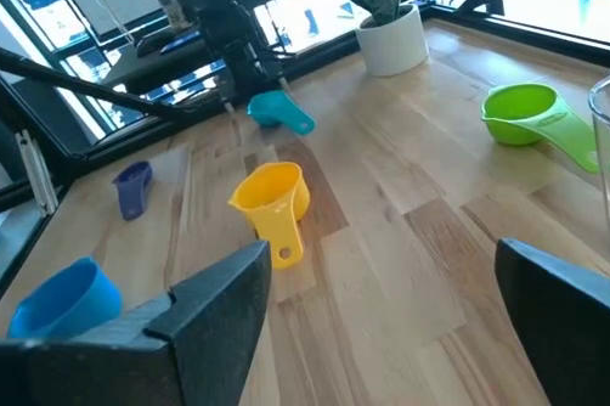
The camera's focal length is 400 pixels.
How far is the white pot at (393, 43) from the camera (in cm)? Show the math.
Actual size: about 9.2 cm
Edge pixels: (362, 51), (423, 32)
Size in the image = sqrt((423 - 362)^2 + (51 - 32)^2) = 64 px
Depth = focal length * actual size / size in the image = 400 * 9.2 / 64 = 57.5 cm
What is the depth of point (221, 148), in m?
0.590
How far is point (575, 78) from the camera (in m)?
0.420
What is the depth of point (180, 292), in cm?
7.2
